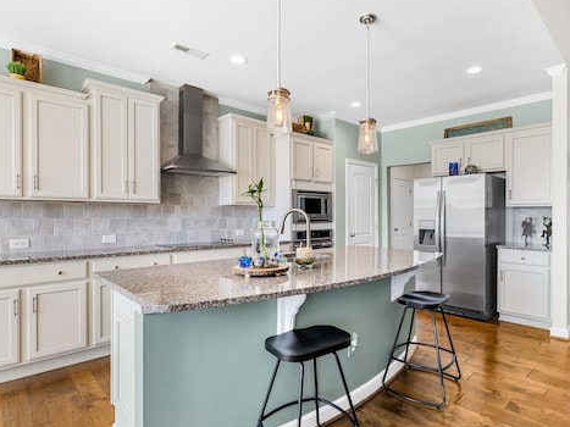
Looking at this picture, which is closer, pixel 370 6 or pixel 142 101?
pixel 370 6

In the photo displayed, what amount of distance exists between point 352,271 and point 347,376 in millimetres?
734

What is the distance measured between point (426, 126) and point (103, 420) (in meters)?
5.04

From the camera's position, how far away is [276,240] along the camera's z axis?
6.81 ft

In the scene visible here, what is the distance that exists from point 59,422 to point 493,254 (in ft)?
14.2

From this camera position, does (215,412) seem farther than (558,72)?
No

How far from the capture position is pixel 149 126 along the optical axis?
3716 mm

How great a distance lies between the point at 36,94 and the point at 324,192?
10.6 feet

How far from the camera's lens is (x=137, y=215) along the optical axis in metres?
3.88

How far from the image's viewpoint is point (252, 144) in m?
4.41

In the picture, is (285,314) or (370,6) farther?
(370,6)

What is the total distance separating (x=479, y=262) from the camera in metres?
3.82

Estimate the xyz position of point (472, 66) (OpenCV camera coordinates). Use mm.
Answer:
(1858, -1444, 3213)

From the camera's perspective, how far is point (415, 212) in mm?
4452

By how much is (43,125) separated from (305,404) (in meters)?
3.04

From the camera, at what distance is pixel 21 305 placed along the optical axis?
2853mm

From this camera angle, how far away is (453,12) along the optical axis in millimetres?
2372

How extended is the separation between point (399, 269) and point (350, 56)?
2140 mm

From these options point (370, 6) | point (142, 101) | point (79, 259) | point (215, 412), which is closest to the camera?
point (215, 412)

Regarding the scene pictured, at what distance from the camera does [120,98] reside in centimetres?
352

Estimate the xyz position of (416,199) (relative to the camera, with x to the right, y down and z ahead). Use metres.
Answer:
(1.79, -0.19, 4.44)

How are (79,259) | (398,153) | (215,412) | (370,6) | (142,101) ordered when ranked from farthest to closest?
(398,153) > (142,101) > (79,259) > (370,6) > (215,412)

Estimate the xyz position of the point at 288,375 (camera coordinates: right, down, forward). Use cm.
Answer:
(3, 91, 191)
